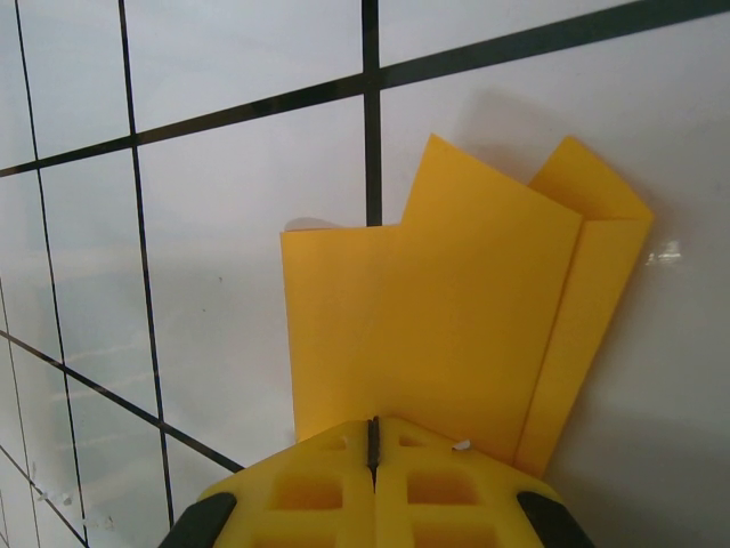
further back: the spot at pixel (295, 268) or the spot at pixel (495, 281) ... The spot at pixel (295, 268).
the spot at pixel (219, 317) compared to the spot at pixel (32, 161), nearer ... The spot at pixel (219, 317).
distance camera to the spot at pixel (237, 314) ... 4.8 inches.
real distance the spot at pixel (94, 494) to the spot at pixel (295, 268) ... 7.9 inches.
point-to-point distance the spot at pixel (237, 314)–the spot at pixel (326, 260) ... 1.6 inches.
the spot at pixel (326, 260) observed depth ... 3.8 inches.
depth of the spot at pixel (94, 494) ... 8.7 inches.
